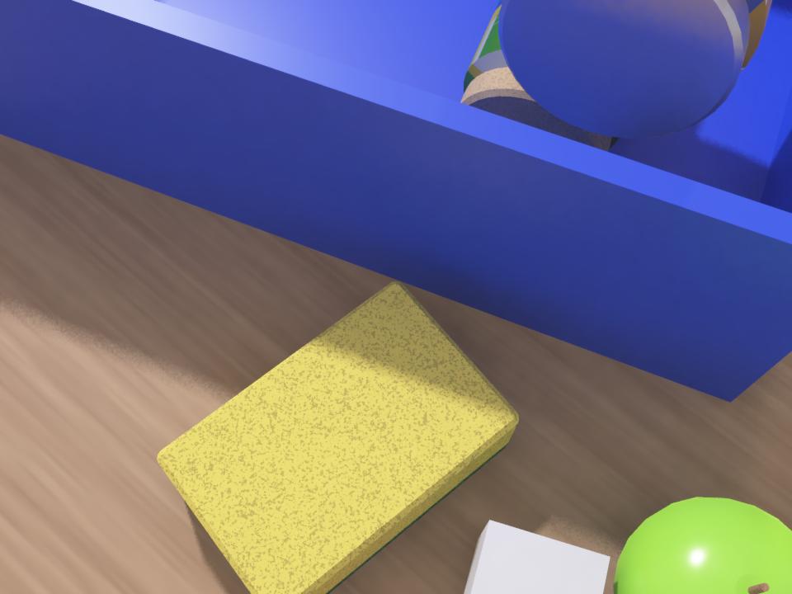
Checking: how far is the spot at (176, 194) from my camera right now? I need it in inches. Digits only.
15.4
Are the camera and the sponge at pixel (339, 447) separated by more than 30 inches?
no
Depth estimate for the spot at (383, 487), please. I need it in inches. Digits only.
12.1
